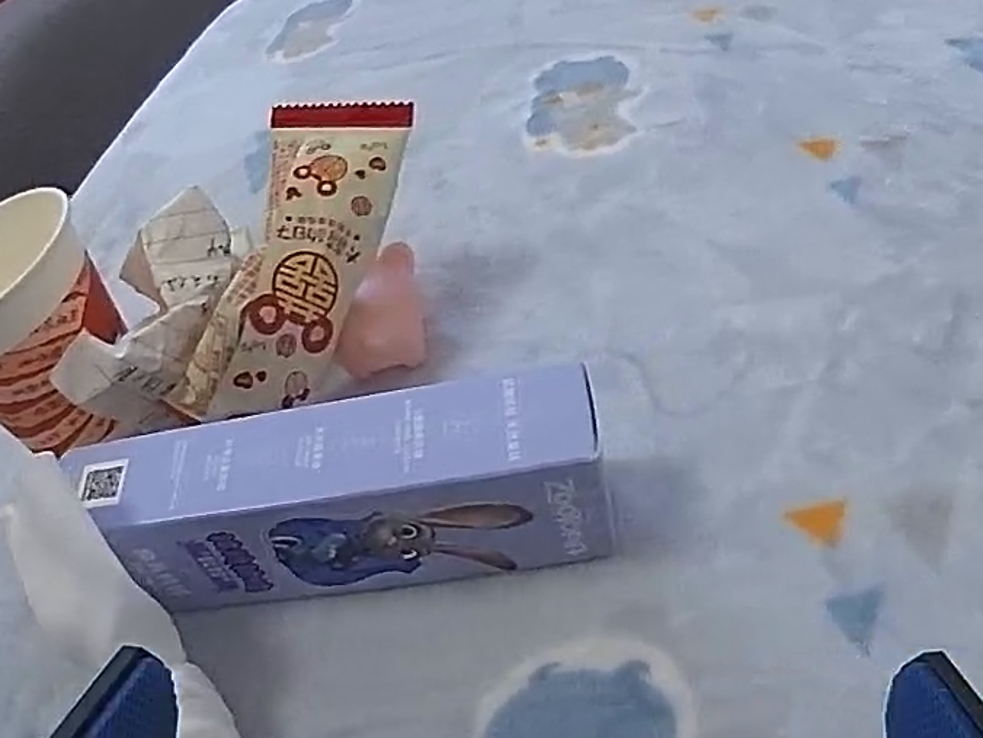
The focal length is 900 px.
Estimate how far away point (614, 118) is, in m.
0.37
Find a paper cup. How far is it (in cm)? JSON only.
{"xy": [10, 291], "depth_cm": 22.6}
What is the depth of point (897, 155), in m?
0.33
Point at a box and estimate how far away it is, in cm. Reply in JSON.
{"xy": [479, 475], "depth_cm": 20.5}
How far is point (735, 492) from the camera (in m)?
0.24
